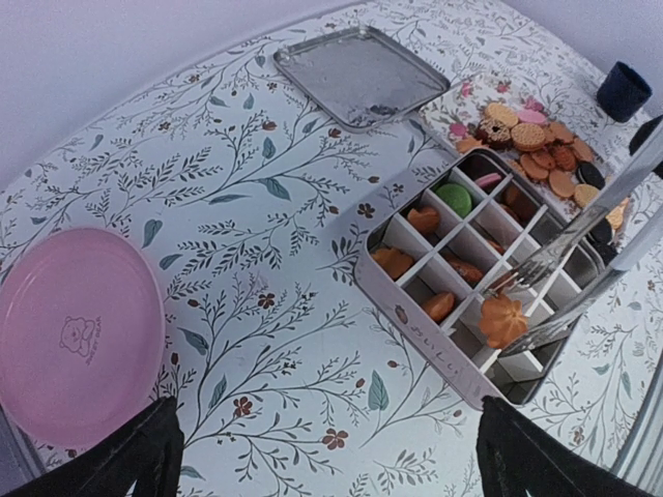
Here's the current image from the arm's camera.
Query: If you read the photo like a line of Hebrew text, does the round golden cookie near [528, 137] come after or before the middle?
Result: Before.
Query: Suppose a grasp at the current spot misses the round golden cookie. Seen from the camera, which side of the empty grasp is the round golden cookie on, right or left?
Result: Right.
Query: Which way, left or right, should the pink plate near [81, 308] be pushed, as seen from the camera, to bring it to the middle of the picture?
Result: Right.
